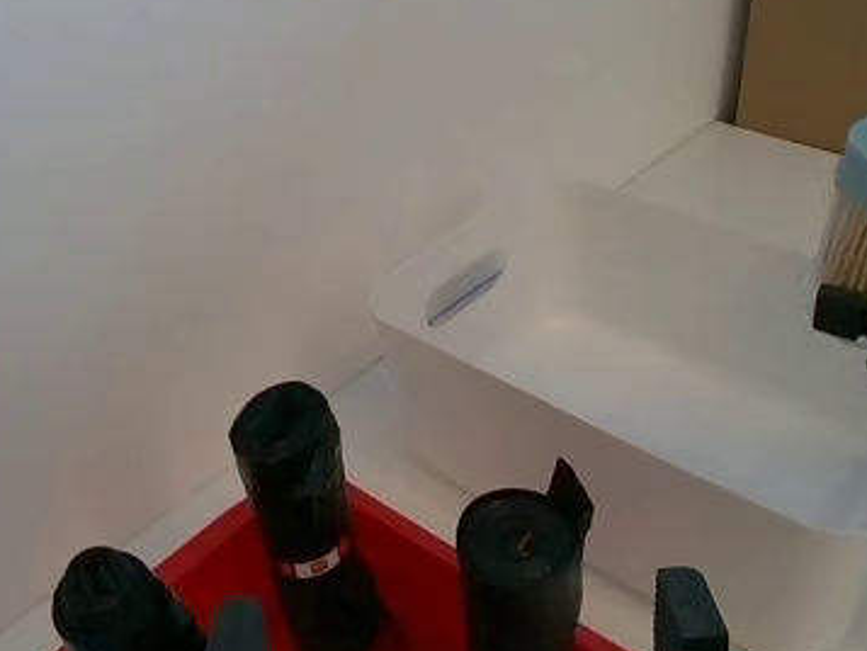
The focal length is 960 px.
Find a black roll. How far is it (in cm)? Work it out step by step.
Position in the image: (518, 538)
Edges: (468, 626), (574, 636)
Apparent size = sqrt((574 - 468)**2 + (636 - 626)**2) = 106 px
Actual size ~ 3.9 cm
Distance = focal length * actual size / apparent size = 960 * 3.9 / 106 = 35.3 cm
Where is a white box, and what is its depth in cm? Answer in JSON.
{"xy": [593, 326], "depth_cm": 67.7}
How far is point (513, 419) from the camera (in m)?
0.493
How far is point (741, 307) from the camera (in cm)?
59.3
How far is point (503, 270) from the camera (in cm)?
64.6
